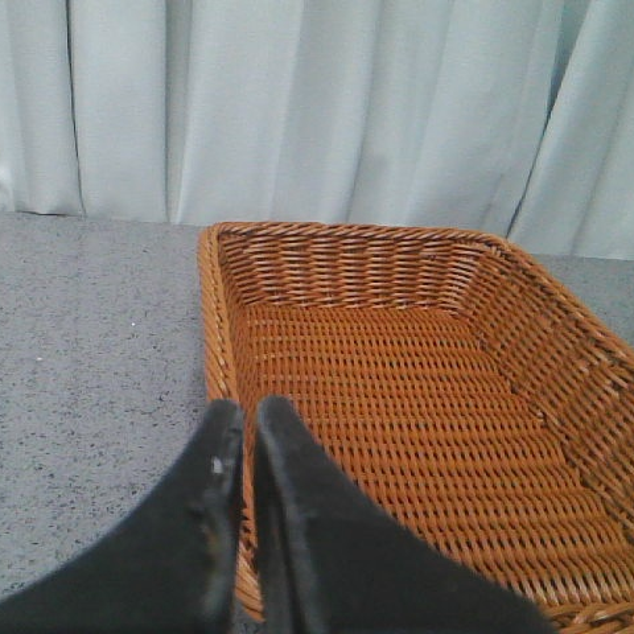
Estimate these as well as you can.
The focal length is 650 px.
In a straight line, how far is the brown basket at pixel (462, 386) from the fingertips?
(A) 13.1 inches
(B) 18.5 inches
A
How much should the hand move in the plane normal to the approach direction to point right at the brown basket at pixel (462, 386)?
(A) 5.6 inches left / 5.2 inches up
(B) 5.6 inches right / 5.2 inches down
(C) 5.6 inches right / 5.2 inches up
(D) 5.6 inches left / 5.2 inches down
B
